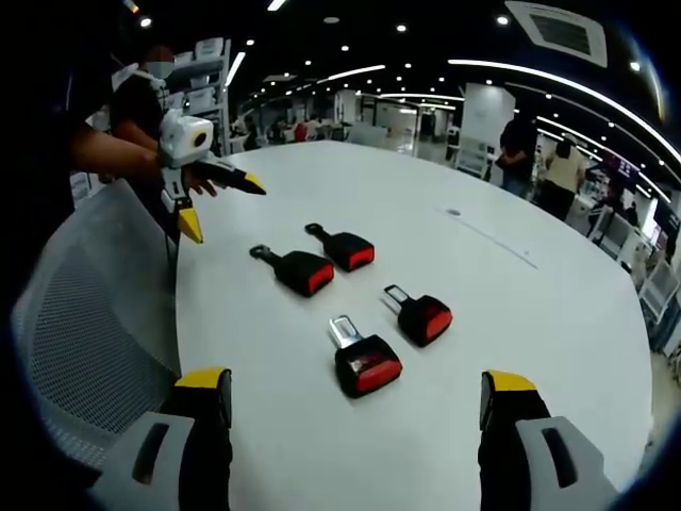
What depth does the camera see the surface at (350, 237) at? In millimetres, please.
About 334 mm.
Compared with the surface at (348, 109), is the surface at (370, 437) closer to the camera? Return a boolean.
True
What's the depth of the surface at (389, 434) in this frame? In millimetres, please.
About 150 mm.
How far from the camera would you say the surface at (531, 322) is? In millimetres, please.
About 241 mm.
